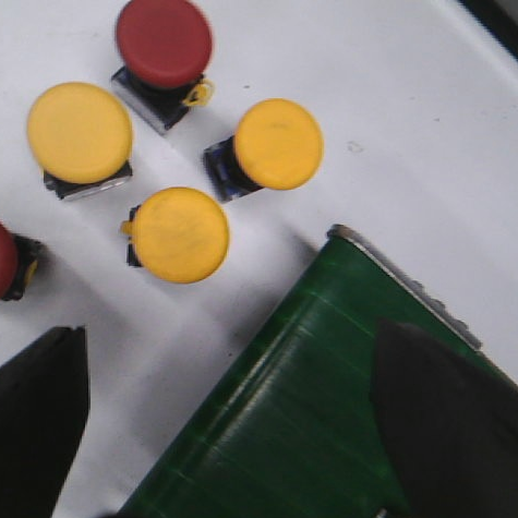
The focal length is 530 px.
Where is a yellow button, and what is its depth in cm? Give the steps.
Pixel: (79, 125)
Edge pixels: (27, 133), (132, 133)
Apparent size = 132 − 27 = 105 px
Actual size ≈ 3.7 cm
Distance = focal length × actual size / apparent size = 530 × 3.7 / 105 = 18.7 cm
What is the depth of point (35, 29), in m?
0.271
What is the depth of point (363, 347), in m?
0.226
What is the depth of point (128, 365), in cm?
27.2
